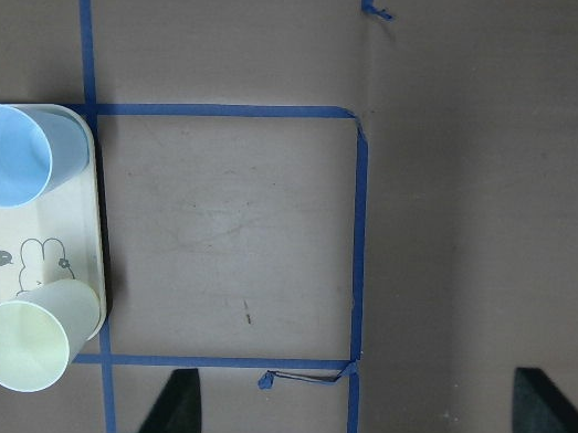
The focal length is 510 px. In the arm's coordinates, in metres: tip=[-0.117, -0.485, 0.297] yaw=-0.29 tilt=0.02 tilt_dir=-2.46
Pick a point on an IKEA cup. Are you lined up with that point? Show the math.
IKEA cup: at (23, 152)
Spot straight below the gripper: (343, 212)
Gap right in the picture ≈ -0.277 m
Gap up in the picture ≈ 0.059 m
Picture right, in the arm's axes = (cos(yaw), sin(yaw)) = (cos(-0.29), sin(-0.29)) = (0.958, -0.286)
Picture up, in the arm's axes = (-sin(yaw), cos(yaw)) = (0.286, 0.958)
Move = gap right * picture right + gap up * picture up = -0.277 * (0.958, -0.286) + 0.059 * (0.286, 0.958) = (-0.248, 0.136) m
New position = tip + move = (-0.117, -0.485) + (-0.248, 0.136) = (-0.365, -0.349) m
Distance to move = sqrt((-0.248)^2 + 0.136^2) = 0.283 m
Lined up (within 0.02 m)? 0.283 >= 0.02, so no
